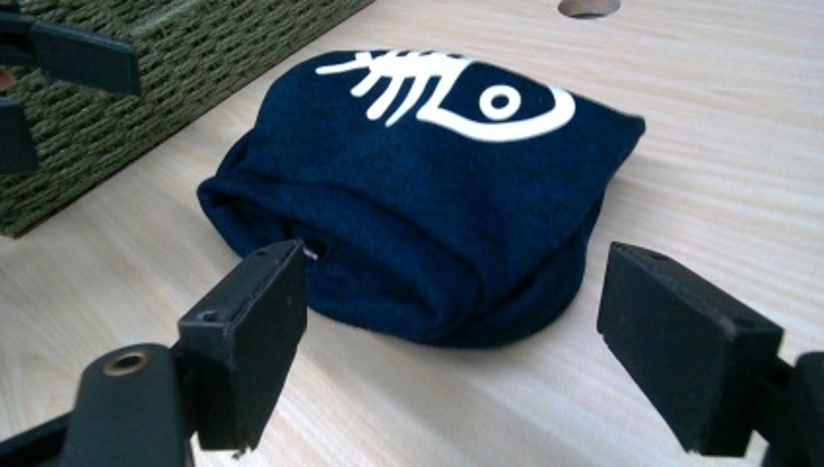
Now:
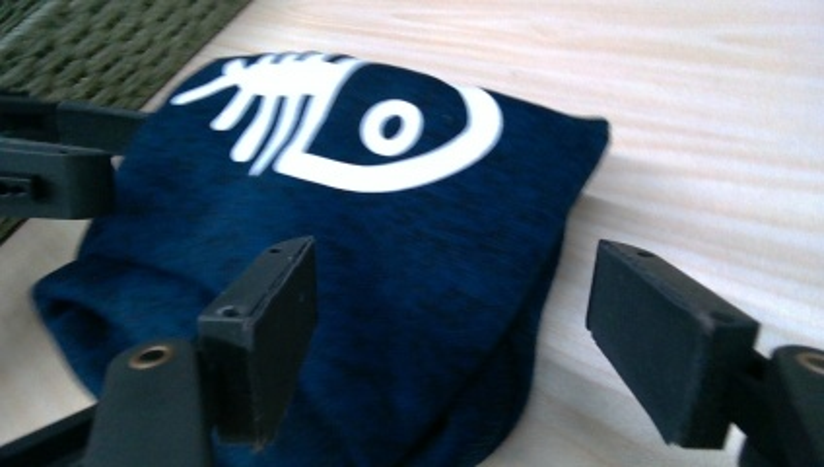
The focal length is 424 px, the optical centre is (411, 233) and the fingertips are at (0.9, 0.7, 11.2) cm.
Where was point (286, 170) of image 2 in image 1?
[427, 117]
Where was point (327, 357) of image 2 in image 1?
[463, 224]
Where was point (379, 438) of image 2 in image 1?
[499, 273]
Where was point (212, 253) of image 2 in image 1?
[364, 166]
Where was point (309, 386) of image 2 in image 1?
[450, 236]
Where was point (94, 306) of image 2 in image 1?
[257, 199]
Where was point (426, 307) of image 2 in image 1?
[523, 208]
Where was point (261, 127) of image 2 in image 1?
[390, 96]
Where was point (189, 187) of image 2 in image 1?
[329, 131]
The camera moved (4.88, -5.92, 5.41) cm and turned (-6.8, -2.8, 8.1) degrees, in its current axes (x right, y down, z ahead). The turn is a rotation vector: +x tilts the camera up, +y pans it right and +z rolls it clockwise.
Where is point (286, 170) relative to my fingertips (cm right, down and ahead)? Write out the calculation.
Match in image 1: (427, 117)
Lens distortion: small
Corrected for the turn = (427, 117) rotated by (6.8, 2.8, -8.1) degrees = (428, 58)
Disparity in x = 428 - 286 = 142 px
Pixels from centre = 428 - 411 = 17 px
Depth = (focal length * move right - pixels from centre * move ahead) / disparity = (424 * 4.88 - 17 * 5.41) / 142 = (2069.12 - 91.97) / 142 = 1977.15 / 142 = 13.9 cm
Right of the camera = (x - centre x) * depth / focal length = (286 - 411) * 13.9 / 424 = -4.1 cm
Down from the camera = (y - centre y) * depth / focal length = (170 - 233) * 13.9 / 424 = -2.1 cm
Offset = (right, down, depth) - fingertips = (-4.1, -2.1, 13.9) - (0.9, 0.7, 11.2) = (-5.0, -2.8, 2.7) cm
Between the fingers? no
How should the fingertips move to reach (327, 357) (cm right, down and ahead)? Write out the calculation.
Match in image 1: (463, 224)
Lens distortion: small
Corrected for the turn = (463, 224) rotated by (6.8, 2.8, -8.1) degrees = (479, 164)
Disparity in y = 164 - 357 = -193 px
Pixels from centre = 164 - 233 = -69 px
Depth = (focal length * move down - pixels from centre * move ahead) / disparity = (424 * (-5.92) - (-69) * 5.41) / (-193) = (-2510.08 - (-373.29)) / (-193) = -2136.79 / (-193) = 11.1 cm
Right of the camera = (x - centre x) * depth / focal length = (327 - 411) * 11.1 / 424 = -2.2 cm
Down from the camera = (y - centre y) * depth / focal length = (357 - 233) * 11.1 / 424 = 3.2 cm
Offset = (right, down, depth) - fingertips = (-2.2, 3.2, 11.1) - (0.9, 0.7, 11.2) = (-3.1, 2.5, -0.1) cm
Between the fingers? no
